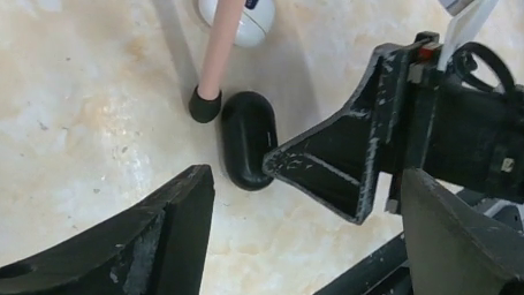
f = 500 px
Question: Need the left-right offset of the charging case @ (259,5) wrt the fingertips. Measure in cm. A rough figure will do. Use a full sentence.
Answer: The off-center distance of the charging case @ (259,5) from the gripper centerline is 3 cm to the left.

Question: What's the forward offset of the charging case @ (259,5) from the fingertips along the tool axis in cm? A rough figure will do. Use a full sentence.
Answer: The forward distance from the fingertips along the gripper's axis to the charging case @ (259,5) is 20 cm.

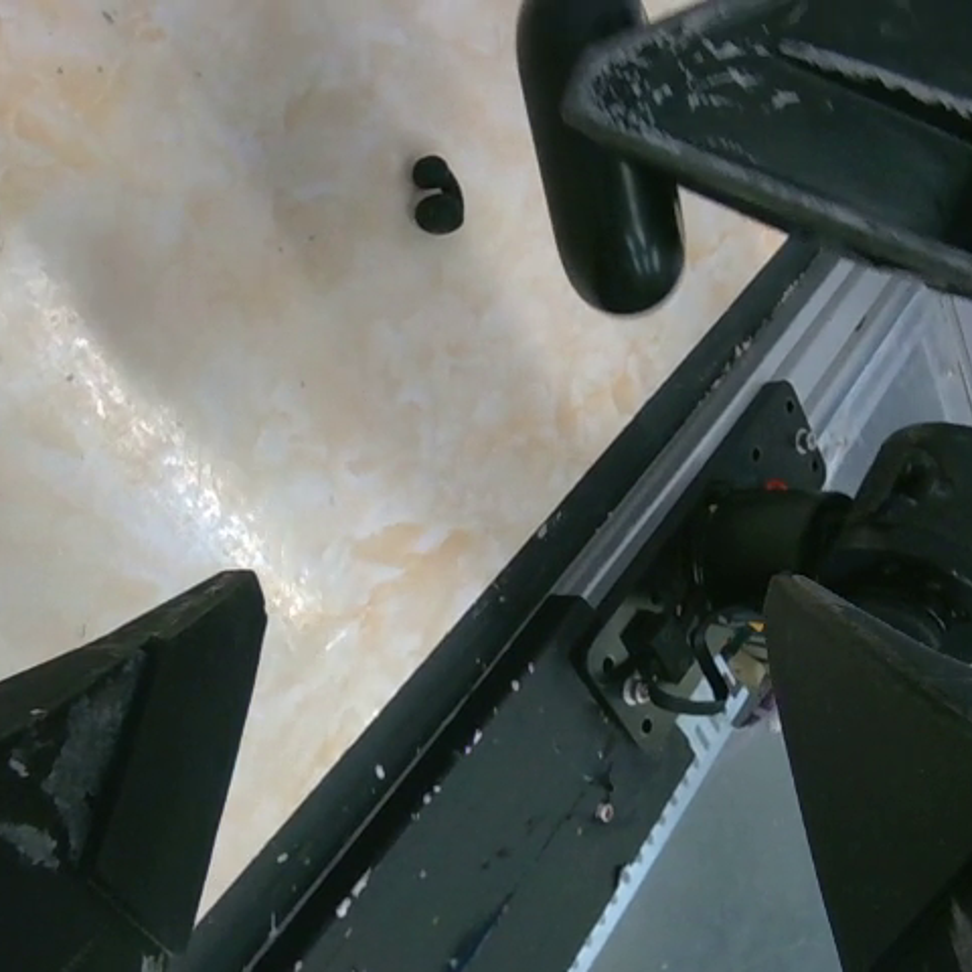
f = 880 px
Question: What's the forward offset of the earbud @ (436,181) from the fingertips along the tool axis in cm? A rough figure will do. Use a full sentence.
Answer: The forward distance from the fingertips along the gripper's axis to the earbud @ (436,181) is 20 cm.

